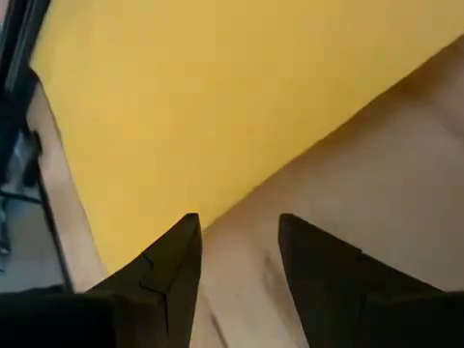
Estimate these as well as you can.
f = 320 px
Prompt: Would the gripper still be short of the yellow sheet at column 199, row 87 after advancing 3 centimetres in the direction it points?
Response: Yes.

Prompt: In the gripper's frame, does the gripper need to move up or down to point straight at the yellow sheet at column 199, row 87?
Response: Up.

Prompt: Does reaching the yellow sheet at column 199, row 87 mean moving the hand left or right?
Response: left

